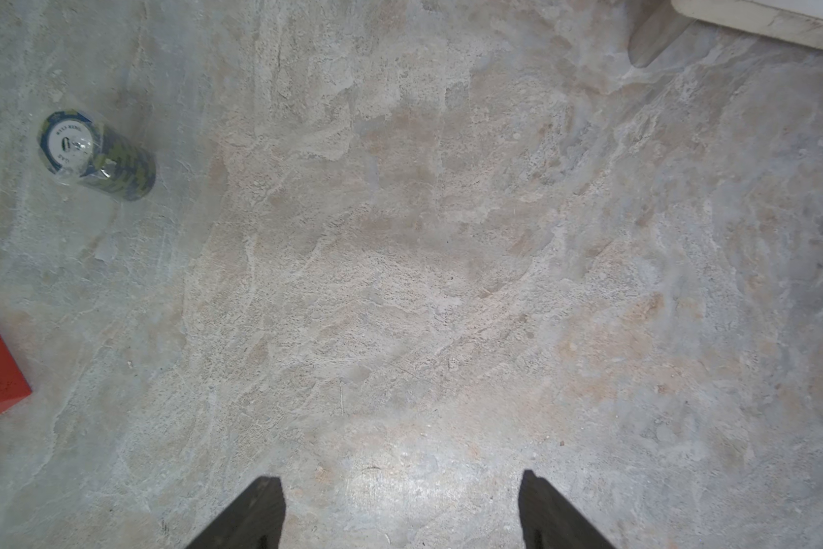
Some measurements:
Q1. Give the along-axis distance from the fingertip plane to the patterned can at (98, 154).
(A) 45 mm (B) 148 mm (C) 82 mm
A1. (B)

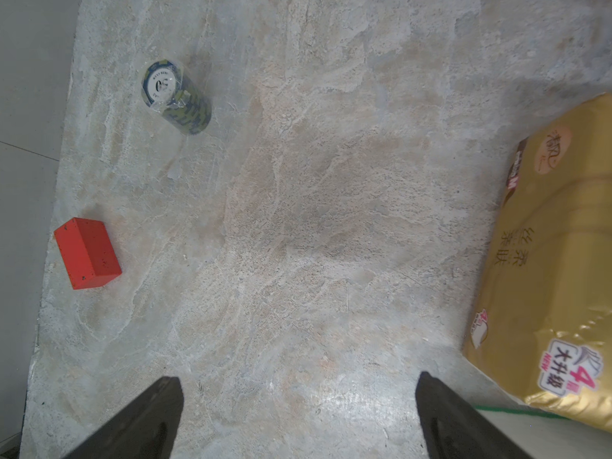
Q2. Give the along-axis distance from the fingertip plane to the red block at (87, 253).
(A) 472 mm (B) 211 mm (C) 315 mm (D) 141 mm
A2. (D)

